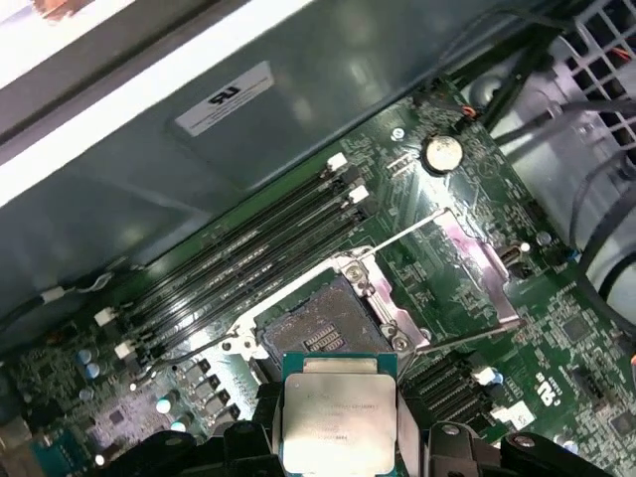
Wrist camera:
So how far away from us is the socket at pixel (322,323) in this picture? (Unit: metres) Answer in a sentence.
Relative to the camera, the socket at pixel (322,323) sits at a depth of 0.218 m.

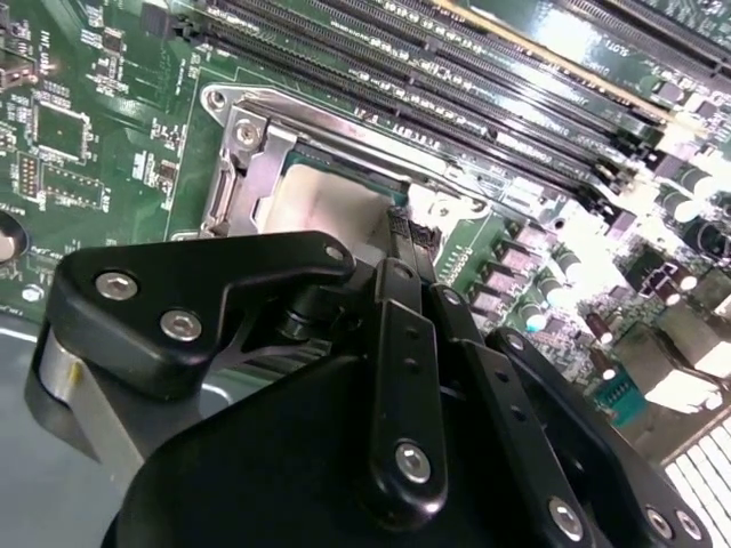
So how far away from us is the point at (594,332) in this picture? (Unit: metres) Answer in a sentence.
Relative to the camera, the point at (594,332) sits at a depth of 0.185 m.

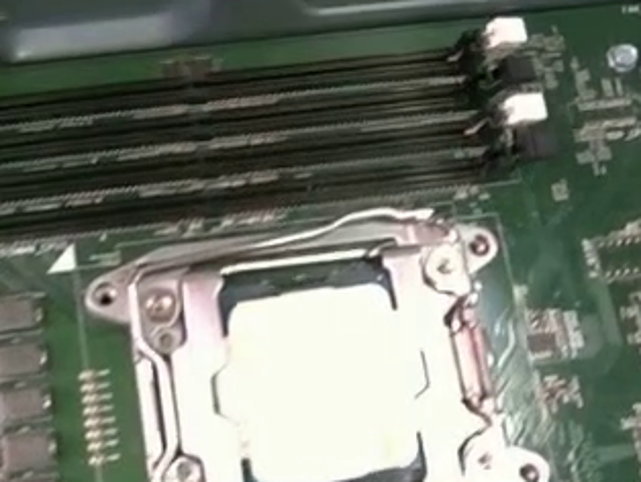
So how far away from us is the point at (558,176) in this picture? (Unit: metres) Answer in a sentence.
Relative to the camera, the point at (558,176) sits at a depth of 0.222 m.

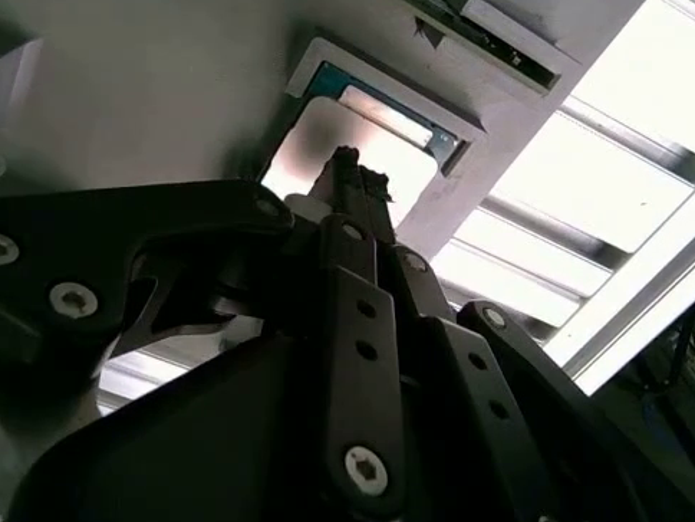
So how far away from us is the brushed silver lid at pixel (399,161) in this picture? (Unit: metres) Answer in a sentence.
Relative to the camera, the brushed silver lid at pixel (399,161) sits at a depth of 0.163 m.

